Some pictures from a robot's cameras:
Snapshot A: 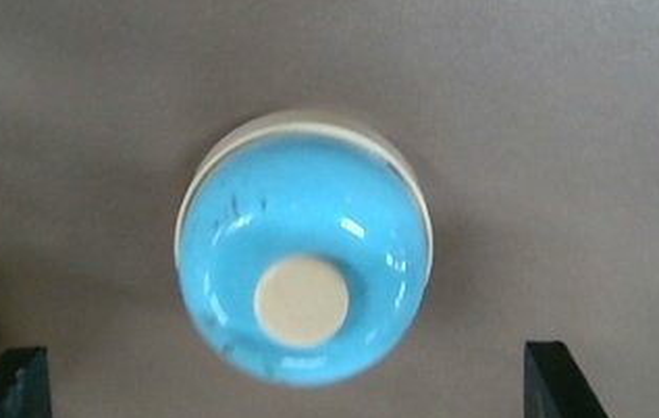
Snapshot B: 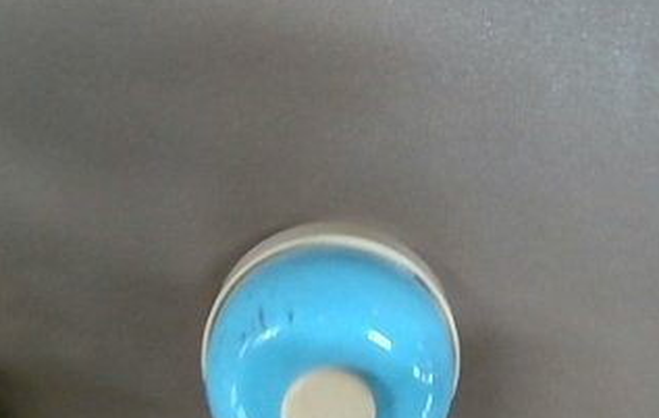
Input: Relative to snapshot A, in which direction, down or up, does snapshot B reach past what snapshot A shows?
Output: up
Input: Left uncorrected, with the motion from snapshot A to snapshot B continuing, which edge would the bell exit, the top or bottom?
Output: bottom
